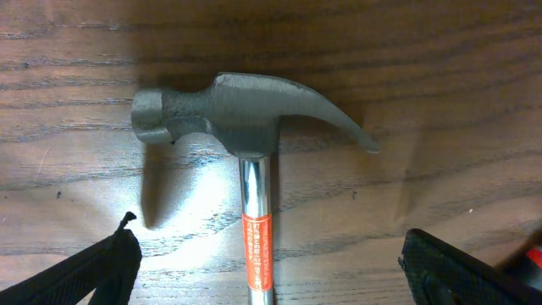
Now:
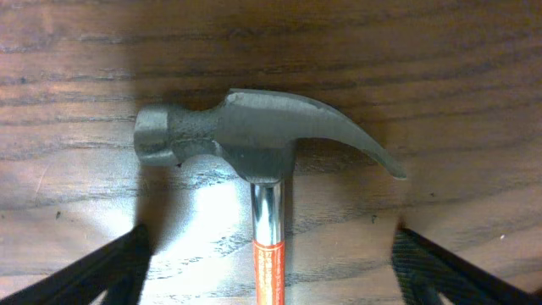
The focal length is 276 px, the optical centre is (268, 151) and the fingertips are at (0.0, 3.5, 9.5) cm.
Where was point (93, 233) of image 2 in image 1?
[92, 212]
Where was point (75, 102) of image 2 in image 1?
[75, 86]
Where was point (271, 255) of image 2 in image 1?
[259, 227]
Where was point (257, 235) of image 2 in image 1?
[245, 208]
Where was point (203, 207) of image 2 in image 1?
[196, 185]
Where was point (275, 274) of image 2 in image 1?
[263, 245]
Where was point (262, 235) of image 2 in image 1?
[250, 208]
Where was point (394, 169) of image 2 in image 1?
[368, 145]
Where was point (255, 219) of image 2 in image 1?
[243, 194]
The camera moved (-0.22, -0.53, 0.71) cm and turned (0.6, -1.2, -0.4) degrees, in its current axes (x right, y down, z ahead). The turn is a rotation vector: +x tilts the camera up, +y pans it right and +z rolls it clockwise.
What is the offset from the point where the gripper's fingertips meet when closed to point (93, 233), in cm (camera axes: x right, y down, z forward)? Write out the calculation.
In image 1: (92, 212)
Lens distortion: small
Corrected for the turn = (92, 212) rotated by (-0.6, 1.2, 0.4) degrees = (99, 213)
Shift in y = 213 - 233 = -20 px
Pixels from centre = 213 - 151 = 62 px
Depth = (focal length · move down - pixels from centre · move ahead) / shift = (276 · (-0.53) - 62 · 0.71) / (-20) = (-146.28 - 44.02) / (-20) = -190.3 / (-20) = 9.5 cm
Right of the camera = (x - centre x) · depth / focal length = (93 - 268) · 9.5 / 276 = -6.0 cm
Down from the camera = (y - centre y) · depth / focal length = (233 - 151) · 9.5 / 276 = 2.8 cm
From the fingertips = (right, down, depth) - fingertips = (-6.0, 2.8, 9.5) - (0.0, 3.5, 9.5) = (-6.0, -0.7, 0.0) cm
Between the fingers? no
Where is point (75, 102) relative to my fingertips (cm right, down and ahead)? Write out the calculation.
In image 1: (75, 86)
Lens distortion: small
Corrected for the turn = (75, 86) rotated by (-0.6, 1.2, 0.4) degrees = (84, 89)
Shift in y = 89 - 102 = -13 px
Pixels from centre = 89 - 151 = -62 px
Depth = (focal length · move down - pixels from centre · move ahead) / shift = (276 · (-0.53) - (-62) · 0.71) / (-13) = (-146.28 - (-44.02)) / (-13) = -102.26 / (-13) = 7.9 cm
Right of the camera = (x - centre x) · depth / focal length = (75 - 268) · 7.9 / 276 = -5.5 cm
Down from the camera = (y - centre y) · depth / focal length = (102 - 151) · 7.9 / 276 = -1.4 cm
From the fingertips = (right, down, depth) - fingertips = (-5.5, -1.4, 7.9) - (0.0, 3.5, 9.5) = (-5.5, -4.9, -1.6) cm
Between the fingers? no
